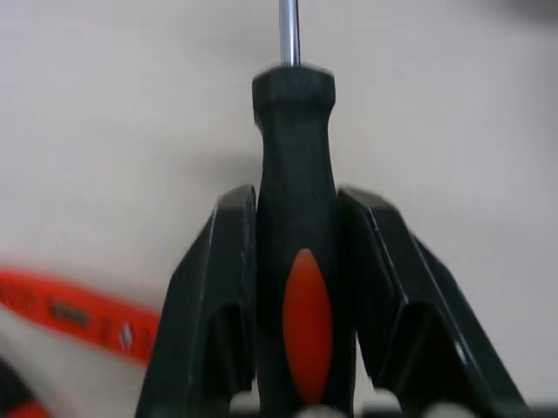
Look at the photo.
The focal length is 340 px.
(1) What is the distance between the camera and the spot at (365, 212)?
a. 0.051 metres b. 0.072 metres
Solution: b. 0.072 metres
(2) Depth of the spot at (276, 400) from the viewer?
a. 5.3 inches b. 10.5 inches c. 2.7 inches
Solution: c. 2.7 inches
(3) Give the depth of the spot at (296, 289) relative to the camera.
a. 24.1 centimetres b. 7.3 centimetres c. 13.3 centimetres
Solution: b. 7.3 centimetres
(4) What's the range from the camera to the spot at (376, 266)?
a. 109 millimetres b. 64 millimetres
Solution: b. 64 millimetres
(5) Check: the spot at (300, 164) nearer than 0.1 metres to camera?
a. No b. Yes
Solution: b. Yes
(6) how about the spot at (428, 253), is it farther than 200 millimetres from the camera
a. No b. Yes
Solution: a. No
